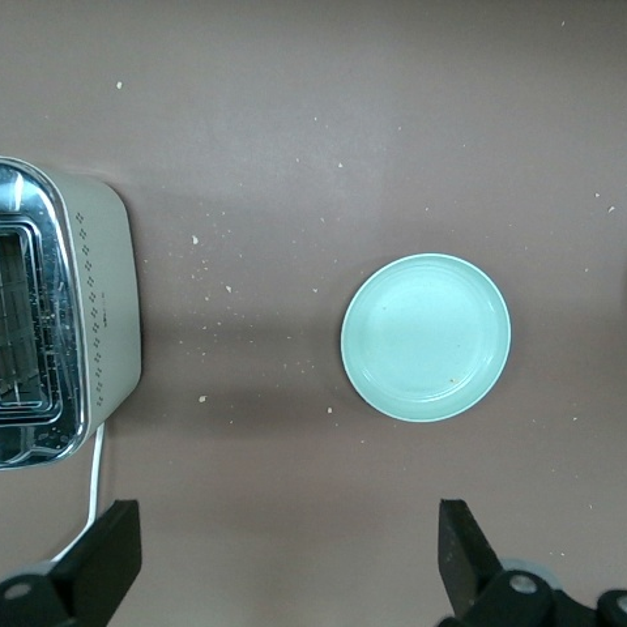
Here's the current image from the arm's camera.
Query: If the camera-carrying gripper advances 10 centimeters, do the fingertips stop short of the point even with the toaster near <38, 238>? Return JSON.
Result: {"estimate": true}
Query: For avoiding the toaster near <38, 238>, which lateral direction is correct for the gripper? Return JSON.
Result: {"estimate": "right"}
